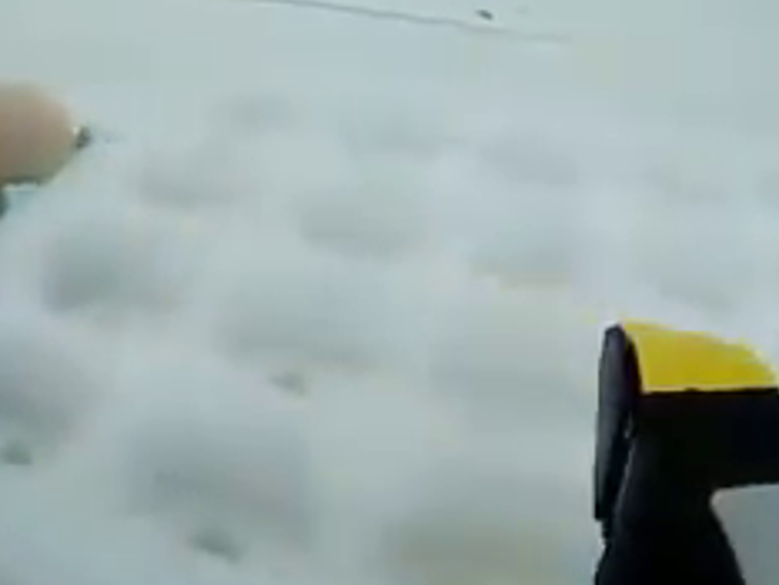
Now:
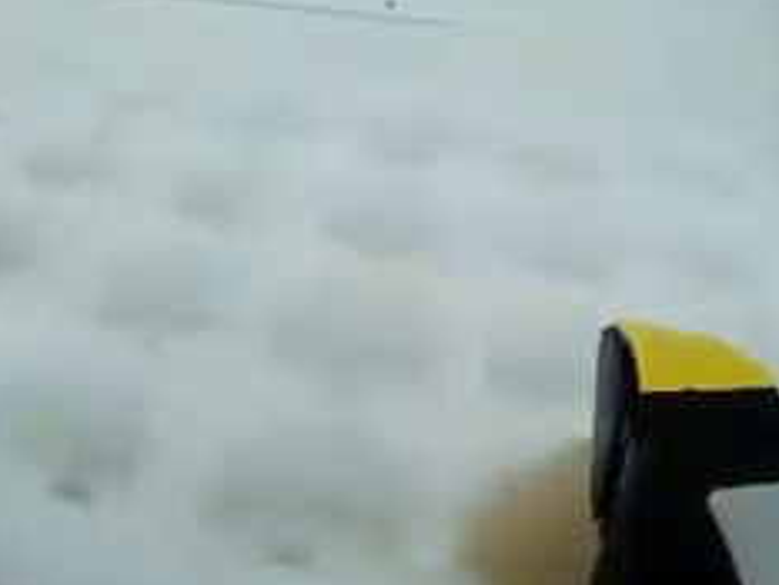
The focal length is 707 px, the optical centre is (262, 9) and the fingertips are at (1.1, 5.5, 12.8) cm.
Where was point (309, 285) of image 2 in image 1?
[443, 315]
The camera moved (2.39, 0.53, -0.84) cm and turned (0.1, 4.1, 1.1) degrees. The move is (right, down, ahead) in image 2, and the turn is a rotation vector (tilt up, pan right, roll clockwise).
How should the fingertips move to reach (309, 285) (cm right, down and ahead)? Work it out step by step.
In image 1: (443, 315)
Lens distortion: too large to triangulate
Depth ≈ 17.7 cm
Right of the camera ≈ 1.2 cm
Down from the camera ≈ 7.3 cm
From the fingertips = (right, down, depth) − fingertips = (1.2, 7.3, 17.7) − (1.1, 5.5, 12.8) = (0.1, 1.8, 4.9) cm
Is that point where the fingertips would close? no
